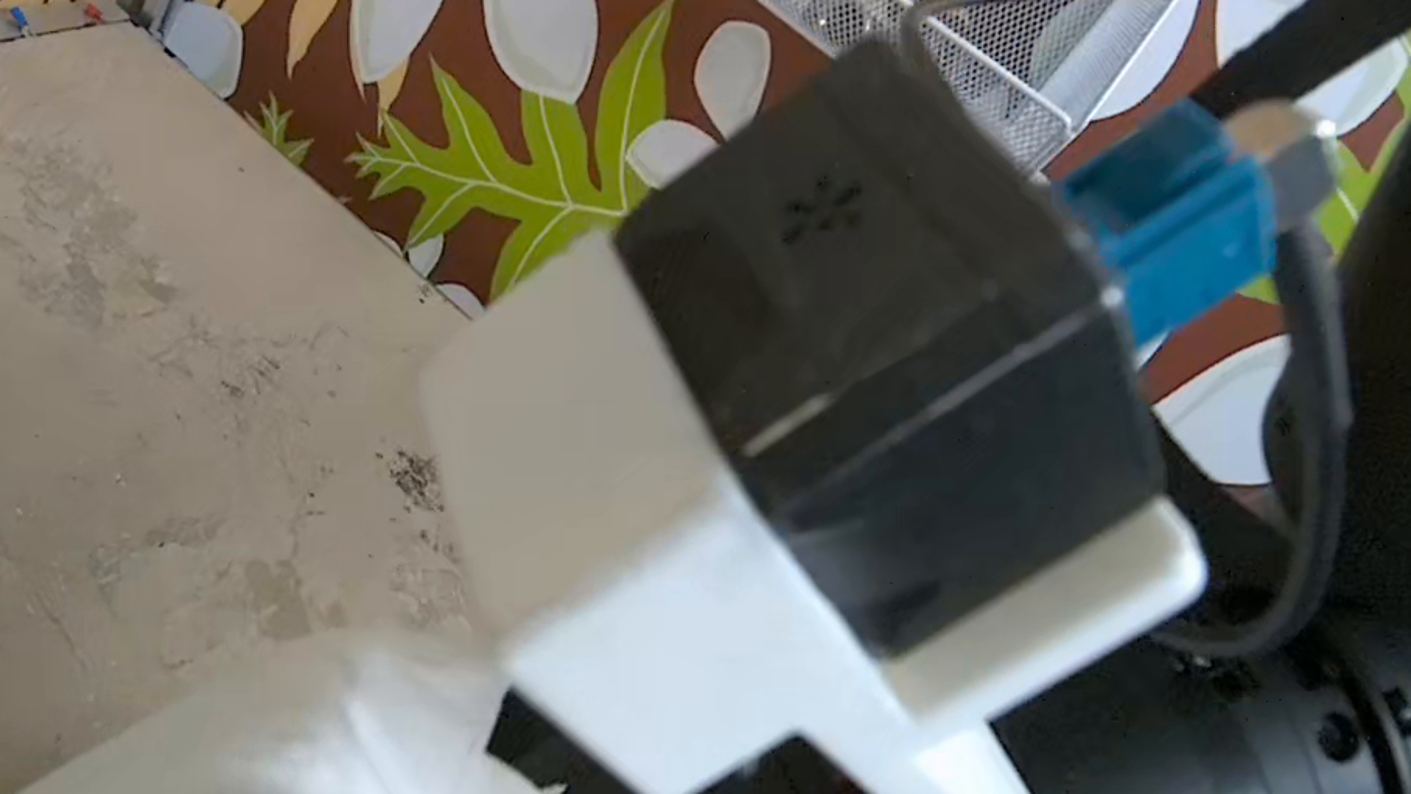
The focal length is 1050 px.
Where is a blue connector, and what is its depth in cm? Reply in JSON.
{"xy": [1161, 217], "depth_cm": 7.7}
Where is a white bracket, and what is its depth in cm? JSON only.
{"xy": [686, 626], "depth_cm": 7.0}
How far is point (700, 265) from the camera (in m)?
0.074
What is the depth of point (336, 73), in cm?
73.0
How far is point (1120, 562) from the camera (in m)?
0.077
